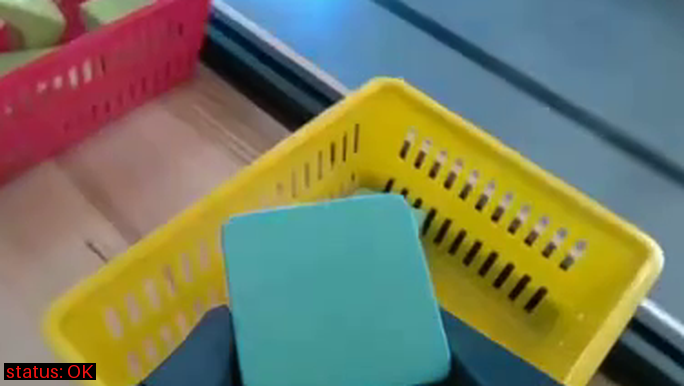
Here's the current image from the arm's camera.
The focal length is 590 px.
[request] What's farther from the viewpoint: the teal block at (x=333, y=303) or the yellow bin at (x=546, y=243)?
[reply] The yellow bin.
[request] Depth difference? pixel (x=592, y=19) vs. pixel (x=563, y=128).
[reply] 41.6 cm.
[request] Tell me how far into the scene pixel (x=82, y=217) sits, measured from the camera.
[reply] 23.3 cm.
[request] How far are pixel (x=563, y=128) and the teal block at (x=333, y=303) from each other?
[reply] 177.8 cm.
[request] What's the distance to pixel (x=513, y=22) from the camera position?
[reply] 206.5 cm.
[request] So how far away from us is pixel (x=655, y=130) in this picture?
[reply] 180.2 cm.
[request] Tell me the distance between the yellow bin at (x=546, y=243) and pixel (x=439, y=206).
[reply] 4.1 cm.
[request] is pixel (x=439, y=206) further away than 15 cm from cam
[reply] Yes.
